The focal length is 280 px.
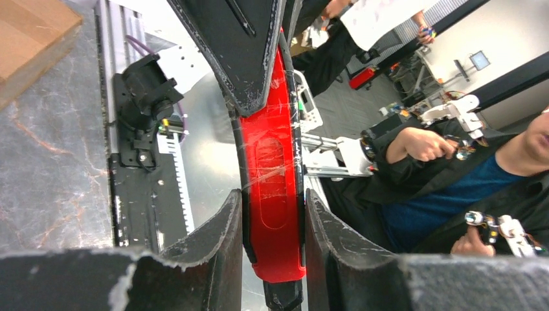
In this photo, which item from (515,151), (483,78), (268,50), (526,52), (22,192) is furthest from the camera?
(483,78)

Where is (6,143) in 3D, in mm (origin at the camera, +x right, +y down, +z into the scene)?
(-377, -18, 385)

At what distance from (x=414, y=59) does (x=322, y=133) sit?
2.917m

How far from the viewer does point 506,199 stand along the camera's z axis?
84.5 cm

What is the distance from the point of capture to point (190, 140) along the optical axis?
60.8cm

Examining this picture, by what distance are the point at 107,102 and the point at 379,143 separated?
2.742 ft

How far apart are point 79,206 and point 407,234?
0.966 m

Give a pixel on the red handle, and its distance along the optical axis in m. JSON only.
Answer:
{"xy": [272, 168], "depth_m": 0.135}

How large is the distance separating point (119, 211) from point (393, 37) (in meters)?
3.925

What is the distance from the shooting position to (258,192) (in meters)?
0.135

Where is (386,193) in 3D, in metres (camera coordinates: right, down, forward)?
(0.399, 0.137, 1.035)

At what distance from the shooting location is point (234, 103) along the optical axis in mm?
127

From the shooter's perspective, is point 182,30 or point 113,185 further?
point 182,30

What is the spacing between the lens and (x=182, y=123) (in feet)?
1.984

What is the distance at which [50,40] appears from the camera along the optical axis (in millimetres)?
408

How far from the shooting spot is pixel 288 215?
100 mm

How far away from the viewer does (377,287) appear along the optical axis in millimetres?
31

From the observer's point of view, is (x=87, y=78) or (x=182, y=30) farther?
(x=182, y=30)
